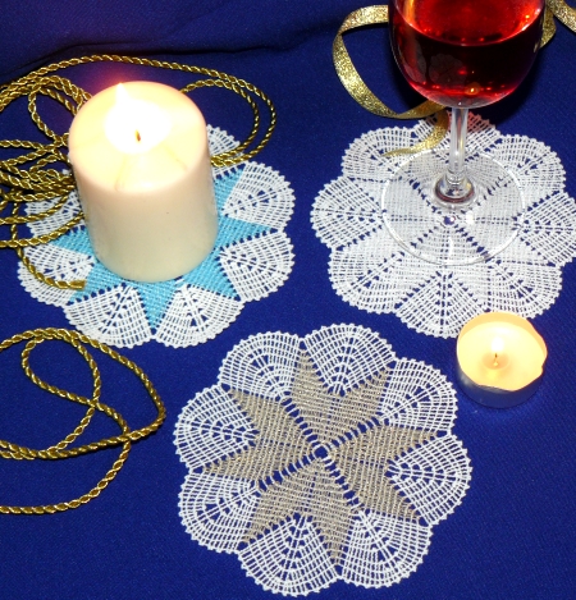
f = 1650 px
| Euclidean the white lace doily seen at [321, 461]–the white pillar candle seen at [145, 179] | 0.14 m |
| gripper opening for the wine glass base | 0.06 m |
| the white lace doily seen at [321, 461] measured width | 0.12 m |
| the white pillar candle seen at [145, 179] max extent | 0.08 m |
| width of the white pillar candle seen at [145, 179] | 0.06 m |
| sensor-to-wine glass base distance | 0.76 m |
